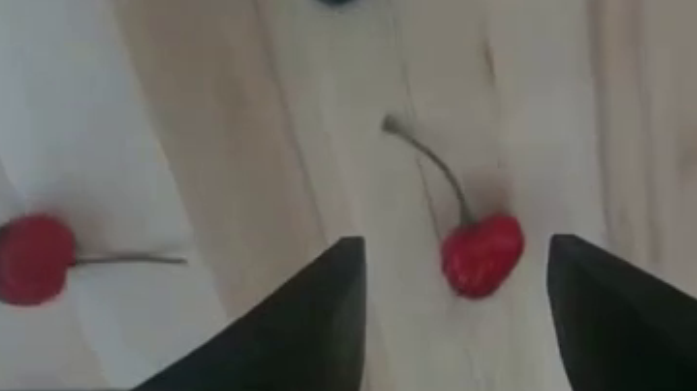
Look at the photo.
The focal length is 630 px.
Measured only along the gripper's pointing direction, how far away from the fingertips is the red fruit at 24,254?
44 mm
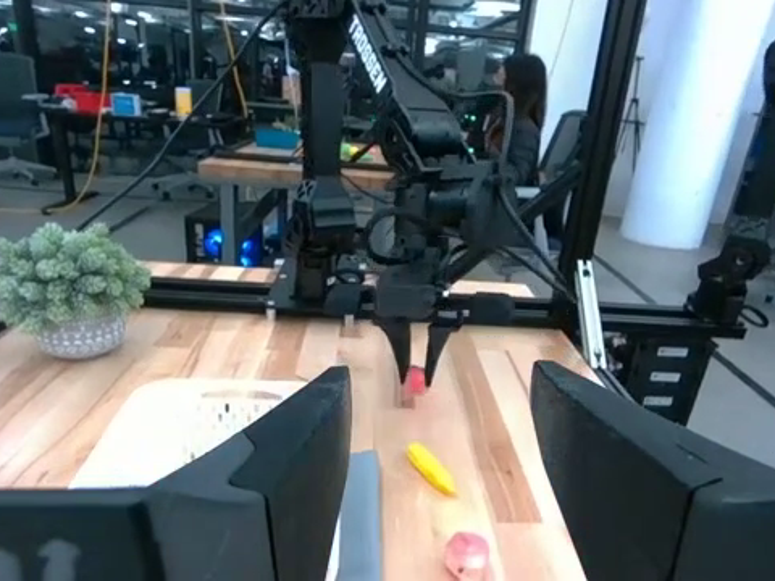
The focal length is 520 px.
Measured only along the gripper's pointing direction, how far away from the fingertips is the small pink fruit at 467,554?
173 mm
